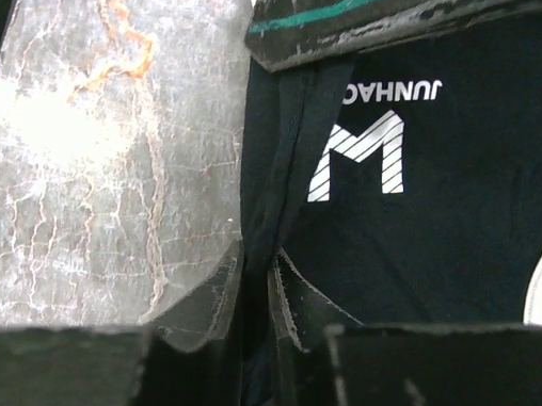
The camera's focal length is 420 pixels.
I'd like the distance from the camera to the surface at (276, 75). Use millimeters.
approx. 125 millimeters
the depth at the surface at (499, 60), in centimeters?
approx. 14.2 centimeters
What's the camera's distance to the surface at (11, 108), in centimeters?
approx. 12.9 centimeters
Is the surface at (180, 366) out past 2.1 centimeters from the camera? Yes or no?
yes
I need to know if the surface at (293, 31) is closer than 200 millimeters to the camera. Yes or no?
yes
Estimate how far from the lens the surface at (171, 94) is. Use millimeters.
approx. 137 millimeters
